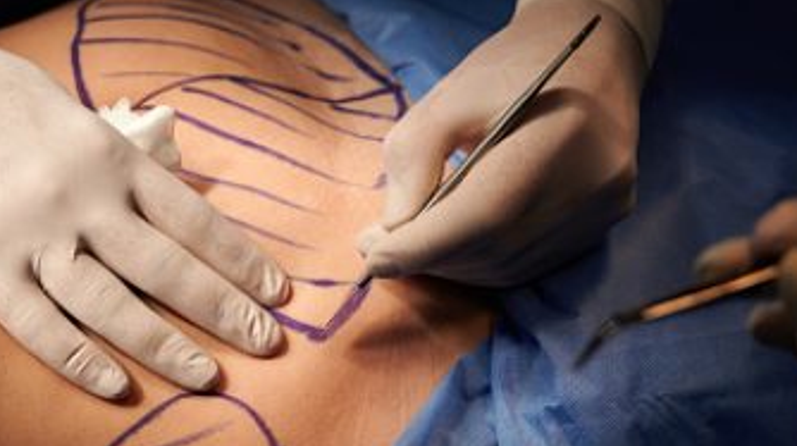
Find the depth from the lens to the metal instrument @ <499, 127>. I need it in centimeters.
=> 45.9
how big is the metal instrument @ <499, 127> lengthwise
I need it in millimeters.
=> 130
